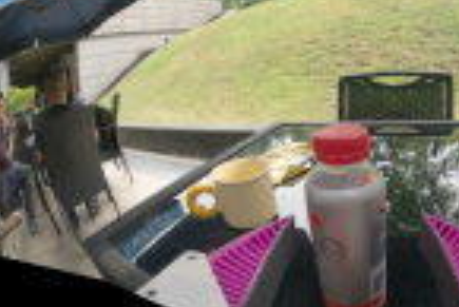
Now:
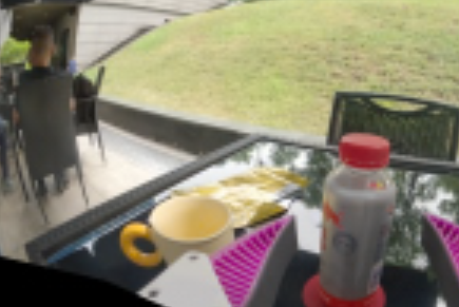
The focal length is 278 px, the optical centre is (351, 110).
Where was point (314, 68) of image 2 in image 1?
[319, 61]
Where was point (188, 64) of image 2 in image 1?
[196, 78]
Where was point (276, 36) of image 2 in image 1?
[277, 36]
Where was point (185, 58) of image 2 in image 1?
[192, 73]
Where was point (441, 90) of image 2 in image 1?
[443, 63]
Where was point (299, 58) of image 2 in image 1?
[302, 54]
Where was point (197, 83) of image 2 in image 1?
[209, 94]
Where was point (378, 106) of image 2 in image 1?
[377, 83]
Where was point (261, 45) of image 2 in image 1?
[264, 48]
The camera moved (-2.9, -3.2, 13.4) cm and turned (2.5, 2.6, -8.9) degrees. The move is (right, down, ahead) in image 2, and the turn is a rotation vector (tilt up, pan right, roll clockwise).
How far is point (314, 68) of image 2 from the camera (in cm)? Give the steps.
In image 1: (319, 61)
Lens distortion: small
Corrected for the turn = (319, 61) rotated by (-2.5, -2.6, 8.9) degrees = (314, 68)
Parallax in x = 314 − 314 = 0 px, too small to triangulate
Estimated depth ≈ 377.0 cm
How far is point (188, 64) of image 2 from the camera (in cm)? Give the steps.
In image 1: (196, 78)
Lens distortion: too large to triangulate
Estimated depth ≈ 406.3 cm
